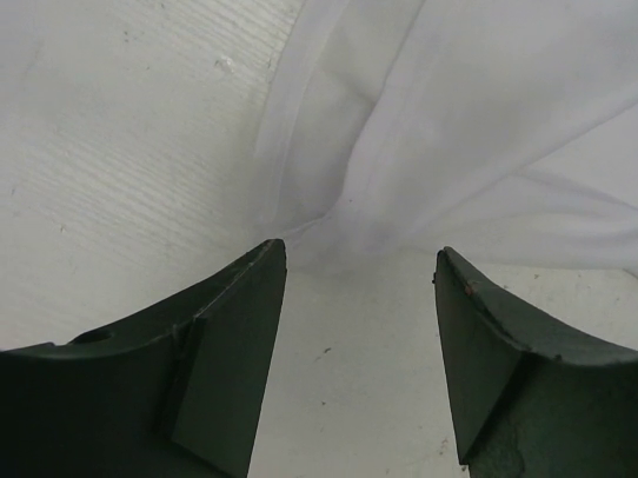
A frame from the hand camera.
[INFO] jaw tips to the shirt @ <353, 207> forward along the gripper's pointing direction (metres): 0.063
